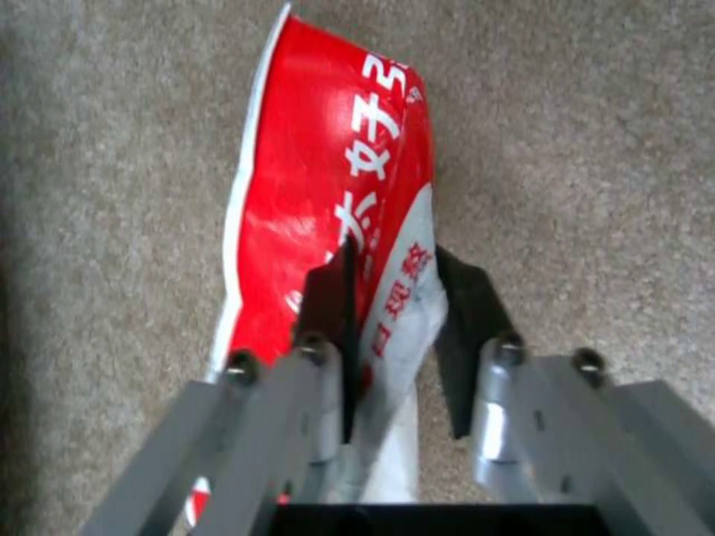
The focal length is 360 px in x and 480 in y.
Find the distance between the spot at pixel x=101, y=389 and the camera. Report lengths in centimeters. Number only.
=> 17.2
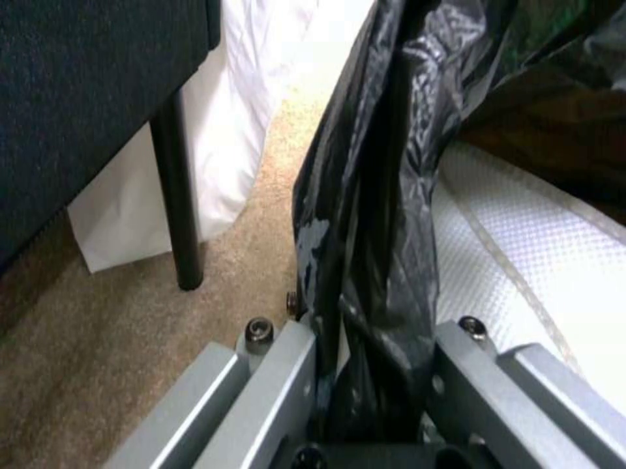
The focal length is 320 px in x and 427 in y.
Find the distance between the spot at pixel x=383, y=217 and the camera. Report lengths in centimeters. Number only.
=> 7.8
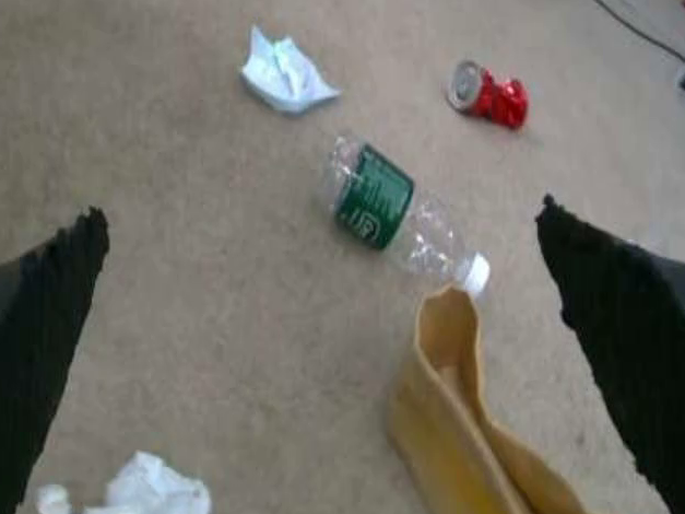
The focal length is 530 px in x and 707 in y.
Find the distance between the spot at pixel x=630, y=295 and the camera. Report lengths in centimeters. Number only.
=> 10.2
